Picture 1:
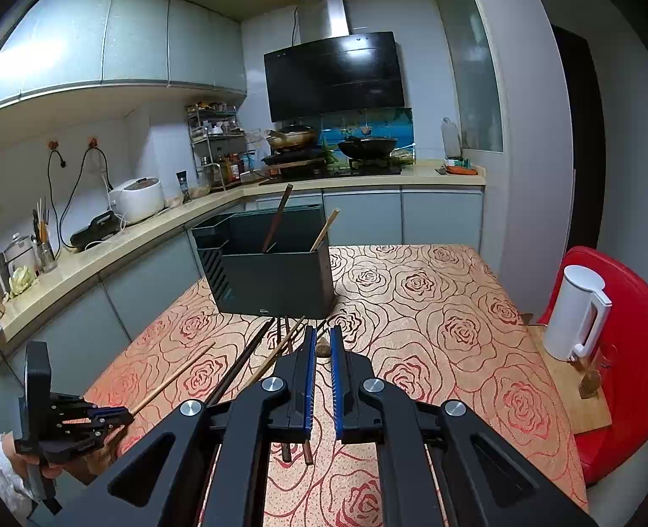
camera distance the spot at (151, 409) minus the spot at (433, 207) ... -33 in
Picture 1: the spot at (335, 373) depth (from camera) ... 3 in
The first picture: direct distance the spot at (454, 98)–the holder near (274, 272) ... 63 in
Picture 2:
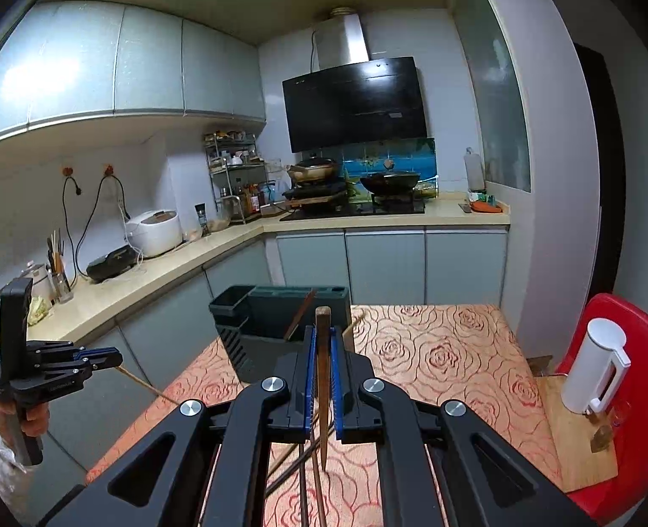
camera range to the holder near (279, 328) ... 16 in
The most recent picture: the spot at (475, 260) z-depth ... 40 in
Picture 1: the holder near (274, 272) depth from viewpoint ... 15 in
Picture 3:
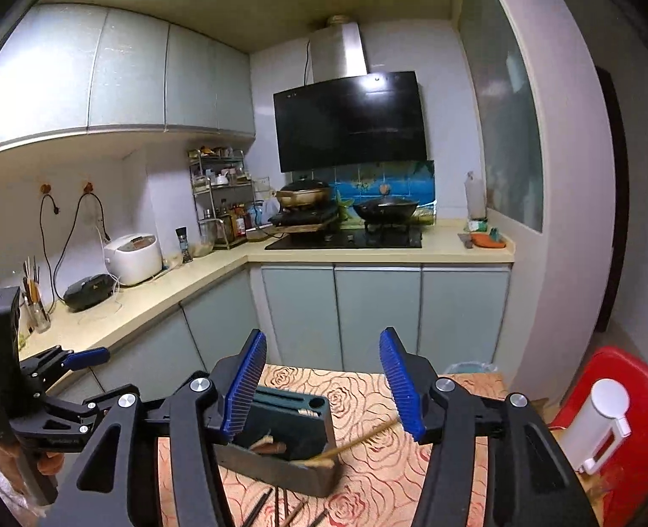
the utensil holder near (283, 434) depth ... 11 in
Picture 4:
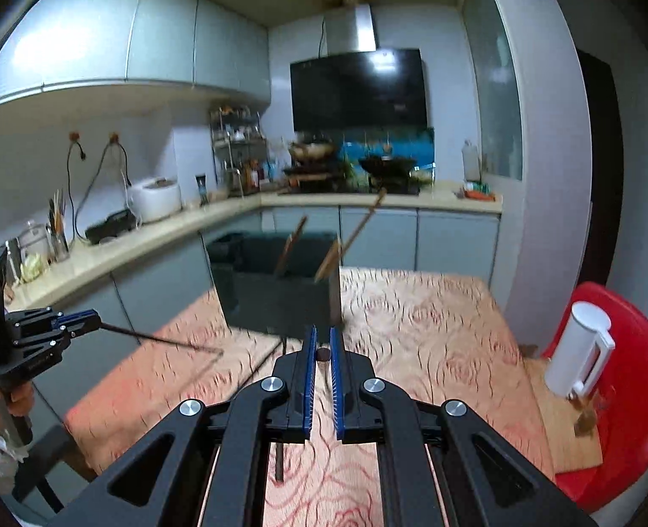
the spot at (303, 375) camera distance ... 3 in
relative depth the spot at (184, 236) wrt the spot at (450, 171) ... -21 in
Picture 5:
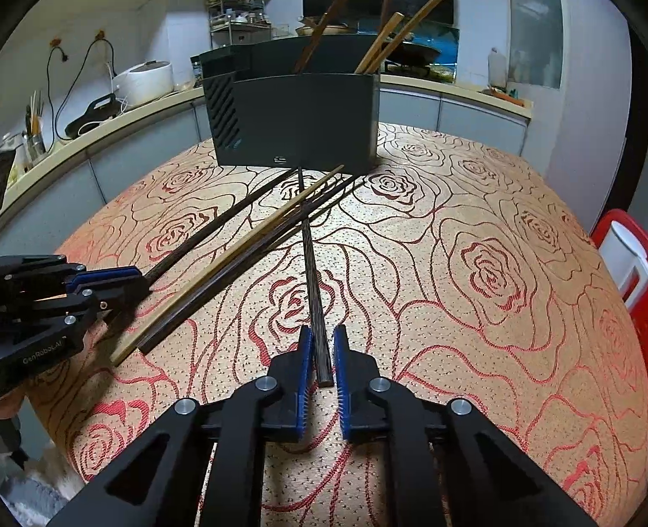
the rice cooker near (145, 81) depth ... 27 in
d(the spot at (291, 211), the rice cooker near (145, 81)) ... 44 in
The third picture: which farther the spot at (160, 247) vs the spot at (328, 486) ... the spot at (160, 247)
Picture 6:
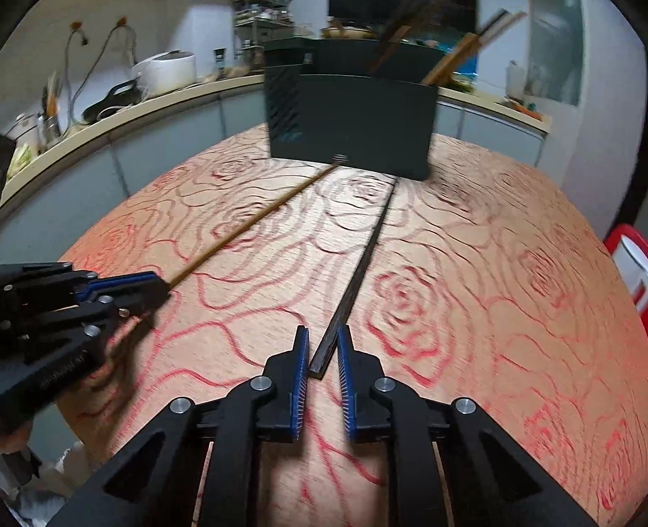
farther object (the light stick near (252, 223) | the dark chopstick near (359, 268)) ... the light stick
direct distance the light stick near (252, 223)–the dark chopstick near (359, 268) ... 4 in
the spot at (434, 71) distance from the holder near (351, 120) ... 4 in
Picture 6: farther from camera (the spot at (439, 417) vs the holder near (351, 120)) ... the holder near (351, 120)
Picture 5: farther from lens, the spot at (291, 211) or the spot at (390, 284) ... the spot at (291, 211)
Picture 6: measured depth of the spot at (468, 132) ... 34 in
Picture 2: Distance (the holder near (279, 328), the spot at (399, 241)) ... 33 in
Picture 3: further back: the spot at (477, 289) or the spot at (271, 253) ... the spot at (271, 253)
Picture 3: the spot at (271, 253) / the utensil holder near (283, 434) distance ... 38 in
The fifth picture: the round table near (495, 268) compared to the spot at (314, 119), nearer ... the round table near (495, 268)
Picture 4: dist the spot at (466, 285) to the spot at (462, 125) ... 50 in
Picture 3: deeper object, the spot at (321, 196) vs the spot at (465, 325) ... the spot at (321, 196)
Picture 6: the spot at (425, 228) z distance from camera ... 8 in
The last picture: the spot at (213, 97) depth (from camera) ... 28 in
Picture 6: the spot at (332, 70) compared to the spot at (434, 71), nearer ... the spot at (434, 71)
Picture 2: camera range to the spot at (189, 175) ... 51 in
